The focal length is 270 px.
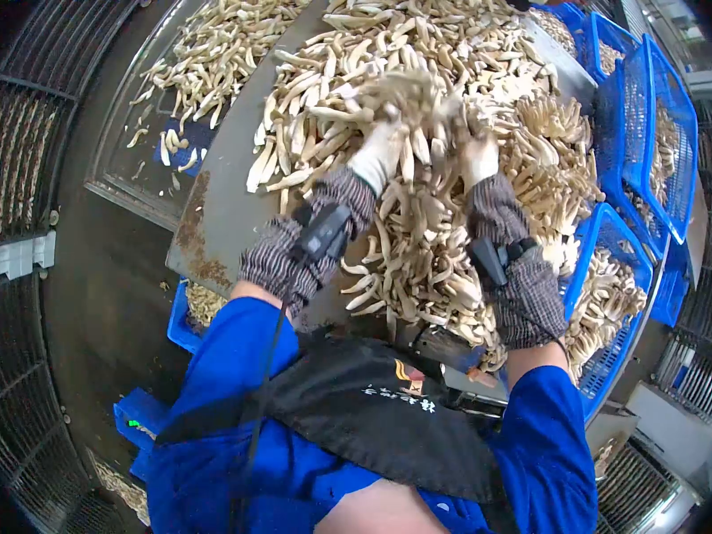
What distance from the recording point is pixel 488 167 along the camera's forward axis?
13.97 inches

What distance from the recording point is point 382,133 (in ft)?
1.165

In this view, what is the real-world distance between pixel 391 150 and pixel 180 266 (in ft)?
1.655

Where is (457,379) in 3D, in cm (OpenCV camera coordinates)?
(26.5, 29.4, 63.5)

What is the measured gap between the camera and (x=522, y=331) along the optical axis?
305mm

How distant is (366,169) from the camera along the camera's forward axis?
1.202 feet

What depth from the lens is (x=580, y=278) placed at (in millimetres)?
435

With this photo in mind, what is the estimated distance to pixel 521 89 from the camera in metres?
0.513

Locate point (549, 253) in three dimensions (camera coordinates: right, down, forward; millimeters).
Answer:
(407, -28, 469)

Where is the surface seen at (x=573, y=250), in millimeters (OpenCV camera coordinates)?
(468, -36, 448)

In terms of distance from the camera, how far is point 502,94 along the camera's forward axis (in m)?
0.510

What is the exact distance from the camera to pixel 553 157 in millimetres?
401

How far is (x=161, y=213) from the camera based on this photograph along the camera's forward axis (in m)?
0.662
